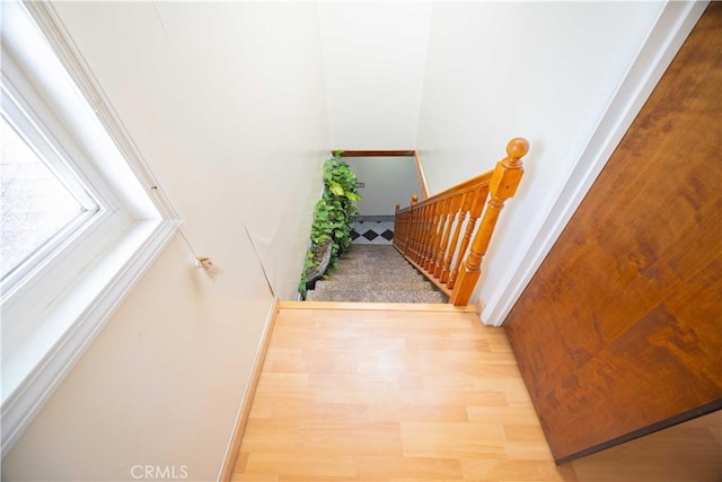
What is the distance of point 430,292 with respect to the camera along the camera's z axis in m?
2.24

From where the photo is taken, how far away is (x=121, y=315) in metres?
0.58

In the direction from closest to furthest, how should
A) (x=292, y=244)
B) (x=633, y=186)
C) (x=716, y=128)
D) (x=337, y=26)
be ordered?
(x=716, y=128)
(x=633, y=186)
(x=292, y=244)
(x=337, y=26)

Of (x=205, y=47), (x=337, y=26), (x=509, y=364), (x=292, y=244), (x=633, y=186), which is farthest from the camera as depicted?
(x=337, y=26)

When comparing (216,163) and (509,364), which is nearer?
(216,163)

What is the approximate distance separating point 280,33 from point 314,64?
1.20 meters

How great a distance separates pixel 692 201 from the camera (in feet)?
1.81

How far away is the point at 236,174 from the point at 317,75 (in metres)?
2.45

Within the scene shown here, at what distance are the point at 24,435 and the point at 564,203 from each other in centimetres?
140

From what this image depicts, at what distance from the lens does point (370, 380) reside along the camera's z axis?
126 centimetres

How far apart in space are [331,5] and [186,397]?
3.77 m

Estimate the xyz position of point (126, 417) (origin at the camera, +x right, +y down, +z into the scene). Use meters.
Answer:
(-0.54, 0.41, 0.59)

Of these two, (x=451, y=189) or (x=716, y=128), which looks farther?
(x=451, y=189)

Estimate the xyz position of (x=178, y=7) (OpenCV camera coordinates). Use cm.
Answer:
(-52, -67, 73)

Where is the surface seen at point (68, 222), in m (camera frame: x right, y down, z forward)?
(-0.61, -0.04, 0.54)

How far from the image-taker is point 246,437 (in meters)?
1.10

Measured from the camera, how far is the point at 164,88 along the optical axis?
0.68 meters

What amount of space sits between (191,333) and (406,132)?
4.06 m

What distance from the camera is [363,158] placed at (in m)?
4.95

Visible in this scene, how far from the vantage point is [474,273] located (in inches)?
56.6

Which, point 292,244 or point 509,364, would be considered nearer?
point 509,364

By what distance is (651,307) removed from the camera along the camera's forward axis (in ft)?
2.10

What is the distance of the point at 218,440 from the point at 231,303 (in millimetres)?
495
